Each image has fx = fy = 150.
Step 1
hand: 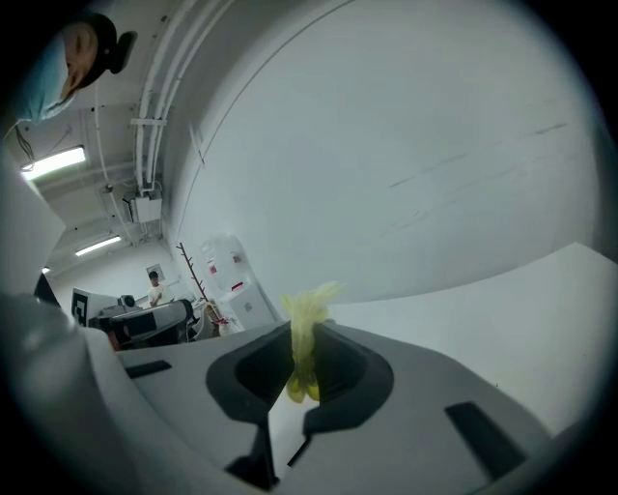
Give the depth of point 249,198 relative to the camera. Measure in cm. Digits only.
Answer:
92.3
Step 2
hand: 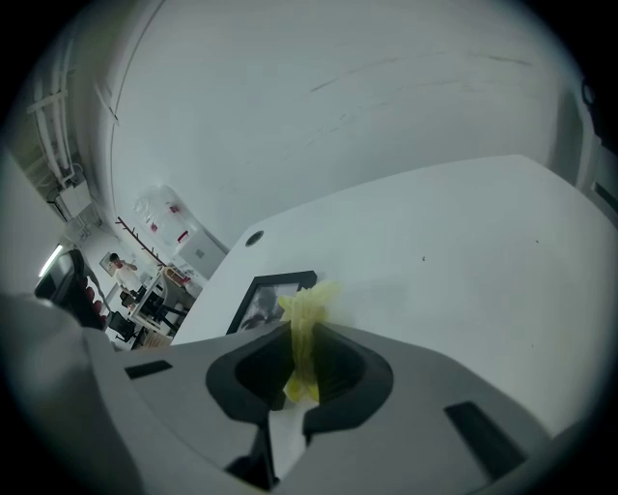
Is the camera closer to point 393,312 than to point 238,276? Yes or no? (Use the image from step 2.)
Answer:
Yes.
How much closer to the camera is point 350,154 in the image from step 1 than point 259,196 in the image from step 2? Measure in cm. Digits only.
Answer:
19.3
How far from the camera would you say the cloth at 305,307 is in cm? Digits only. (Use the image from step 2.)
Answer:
10.8
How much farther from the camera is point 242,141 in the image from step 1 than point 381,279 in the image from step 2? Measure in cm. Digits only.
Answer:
65.5
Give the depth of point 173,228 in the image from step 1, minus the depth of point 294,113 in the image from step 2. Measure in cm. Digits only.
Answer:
214.6
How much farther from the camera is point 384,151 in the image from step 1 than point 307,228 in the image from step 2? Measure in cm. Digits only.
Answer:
14.7
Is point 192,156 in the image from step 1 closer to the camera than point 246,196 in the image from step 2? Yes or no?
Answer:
No.
